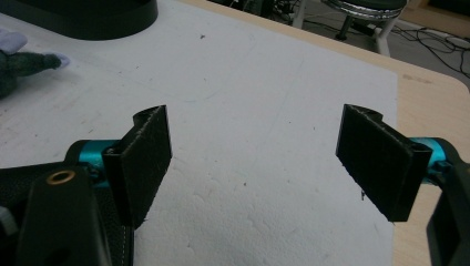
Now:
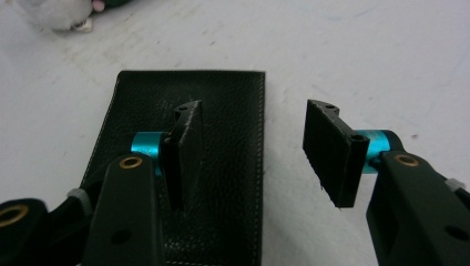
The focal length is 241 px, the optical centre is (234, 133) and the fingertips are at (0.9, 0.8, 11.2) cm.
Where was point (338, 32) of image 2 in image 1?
[194, 112]
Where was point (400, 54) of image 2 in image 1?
[236, 125]
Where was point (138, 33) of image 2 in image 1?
[13, 129]
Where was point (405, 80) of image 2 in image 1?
[239, 143]
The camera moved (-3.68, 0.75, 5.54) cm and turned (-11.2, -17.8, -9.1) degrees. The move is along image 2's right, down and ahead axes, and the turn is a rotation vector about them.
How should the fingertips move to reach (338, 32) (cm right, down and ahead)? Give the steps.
Same point in image 1: (194, 112)
Lens distortion: small
Corrected for the turn = (194, 112) rotated by (11.2, 17.8, 9.1) degrees = (277, 63)
Shift in x = 277 - 338 = -61 px
Pixels from centre = 277 - 234 = 43 px
Depth = (focal length * move right - pixels from centre * move ahead) / shift = (241 * (-3.68) - 43 * 5.54) / (-61) = (-886.88 - 238.22) / (-61) = -1125.1 / (-61) = 18.4 cm
Right of the camera = (x - centre x) * depth / focal length = (338 - 234) * 18.4 / 241 = 7.9 cm
Down from the camera = (y - centre y) * depth / focal length = (32 - 133) * 18.4 / 241 = -7.7 cm
Offset = (right, down, depth) - fingertips = (7.9, -7.7, 18.4) - (0.9, 0.8, 11.2) = (7.0, -8.5, 7.2) cm
Between the fingers? no
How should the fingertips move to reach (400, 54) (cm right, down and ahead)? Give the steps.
Same point in image 1: (236, 125)
Lens distortion: small
Corrected for the turn = (236, 125) rotated by (11.2, 17.8, 9.1) degrees = (320, 82)
Shift in x = 320 - 400 = -80 px
Pixels from centre = 320 - 234 = 86 px
Depth = (focal length * move right - pixels from centre * move ahead) / shift = (241 * (-3.68) - 86 * 5.54) / (-80) = (-886.88 - 476.44) / (-80) = -1363.32 / (-80) = 17.0 cm
Right of the camera ≈ 11.9 cm
Down from the camera ≈ -5.6 cm
Offset = (right, down, depth) - fingertips = (11.9, -5.6, 17.0) - (0.9, 0.8, 11.2) = (11.0, -6.4, 5.8) cm
Between the fingers? no
